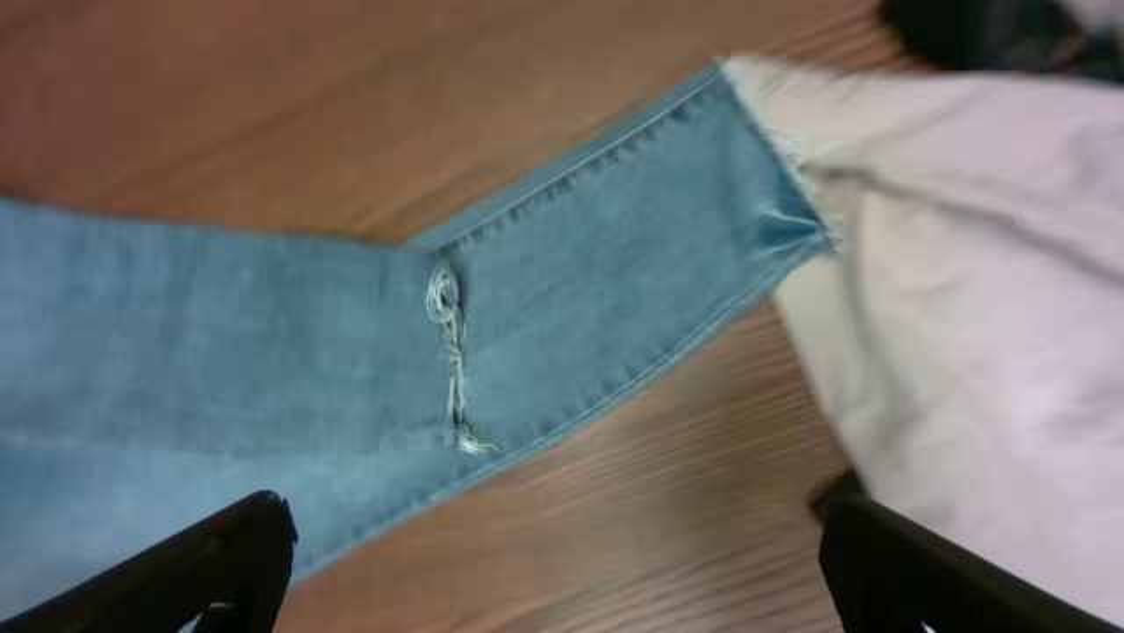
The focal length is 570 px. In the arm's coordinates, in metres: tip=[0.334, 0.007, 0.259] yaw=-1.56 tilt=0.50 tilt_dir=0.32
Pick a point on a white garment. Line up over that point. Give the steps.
White garment: pixel (954, 322)
Spot straight below the gripper: (628, 391)
Offset right in the image ~ 0.171 m
Offset up in the image ~ 0.042 m
Image right, in the arm's axes = (cos(yaw), sin(yaw)) = (cos(-1.56), sin(-1.56)) = (0.011, -1.000)
Image up, in the arm's axes = (-sin(yaw), cos(yaw)) = (1.000, 0.011)
Move = offset right * image right + offset up * image up = 0.171 * (0.011, -1.000) + 0.042 * (1.000, 0.011) = (0.044, -0.171) m
New position = tip + move = (0.334, 0.007) + (0.044, -0.171) = (0.378, -0.164) m
Distance to move = sqrt(0.044**2 + (-0.171)**2) = 0.177 m
Lined up already (within 0.02 m)? 0.177 >= 0.02, so no
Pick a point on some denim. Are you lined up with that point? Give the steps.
Denim: pixel (232, 363)
Spot straight below the gripper: (628, 391)
Offset right in the image ~ -0.285 m
Offset up in the image ~ 0.013 m
Image right, in the arm's axes = (cos(yaw), sin(yaw)) = (cos(-1.56), sin(-1.56)) = (0.011, -1.000)
Image up, in the arm's axes = (-sin(yaw), cos(yaw)) = (1.000, 0.011)
Move = offset right * image right + offset up * image up = -0.285 * (0.011, -1.000) + 0.013 * (1.000, 0.011) = (0.010, 0.285) m
New position = tip + move = (0.334, 0.007) + (0.010, 0.285) = (0.344, 0.292) m
Distance to move = sqrt(0.010**2 + 0.285**2) = 0.285 m
Lined up (within 0.02 m)? 0.285 >= 0.02, so no
